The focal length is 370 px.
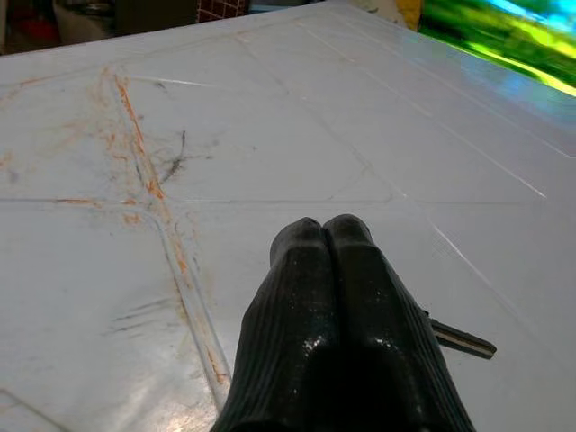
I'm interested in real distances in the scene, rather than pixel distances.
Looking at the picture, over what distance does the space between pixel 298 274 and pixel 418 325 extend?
0.023m

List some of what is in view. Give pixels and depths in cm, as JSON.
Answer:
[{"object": "metal key blade", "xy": [463, 342], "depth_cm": 11.8}]

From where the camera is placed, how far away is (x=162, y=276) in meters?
0.117

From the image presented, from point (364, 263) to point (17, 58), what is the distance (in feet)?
0.700

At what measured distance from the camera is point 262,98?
23.3cm

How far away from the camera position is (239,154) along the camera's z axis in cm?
17.3

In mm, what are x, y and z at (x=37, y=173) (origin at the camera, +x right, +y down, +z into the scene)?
(-93, -14, 134)

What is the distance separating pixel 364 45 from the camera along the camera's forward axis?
458 mm

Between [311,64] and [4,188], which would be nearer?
[4,188]

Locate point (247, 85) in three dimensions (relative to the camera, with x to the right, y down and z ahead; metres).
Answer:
(-0.028, -0.083, 0.243)

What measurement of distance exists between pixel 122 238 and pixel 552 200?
0.249 m

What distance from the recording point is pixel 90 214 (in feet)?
0.417

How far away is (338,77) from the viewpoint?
31.8 cm

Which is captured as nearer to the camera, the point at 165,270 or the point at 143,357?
the point at 143,357

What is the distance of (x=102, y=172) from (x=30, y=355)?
73mm

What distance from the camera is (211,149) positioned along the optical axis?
0.170 m

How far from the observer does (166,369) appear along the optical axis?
9.7 centimetres

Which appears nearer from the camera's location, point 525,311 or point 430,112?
point 525,311
